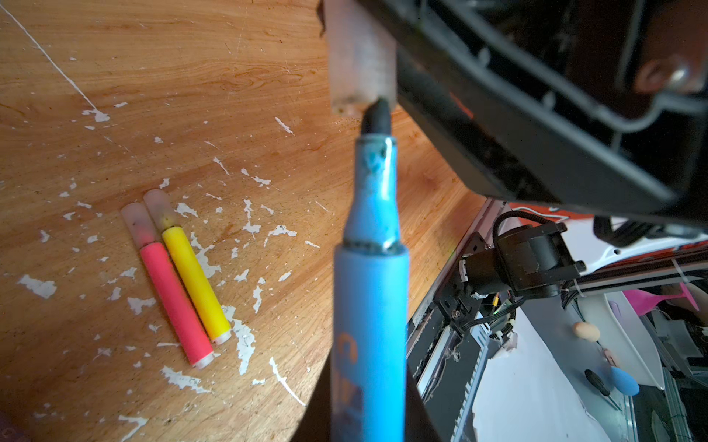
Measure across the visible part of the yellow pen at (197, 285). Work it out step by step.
True size ≈ 13.5 cm
Edge pixels: (151, 190), (224, 341)
Size in the image = √((224 − 151)² + (341 − 190)²) = 168 px
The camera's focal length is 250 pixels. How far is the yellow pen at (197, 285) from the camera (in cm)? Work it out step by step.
Distance = focal length × true size / size in the image = 250 × 13.5 / 168 = 20.1 cm
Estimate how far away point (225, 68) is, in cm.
31.7
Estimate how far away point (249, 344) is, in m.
0.218
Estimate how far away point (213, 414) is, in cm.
18.8
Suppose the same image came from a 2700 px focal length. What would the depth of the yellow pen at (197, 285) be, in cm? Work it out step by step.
Distance = focal length × true size / size in the image = 2700 × 13.5 / 168 = 217.0 cm
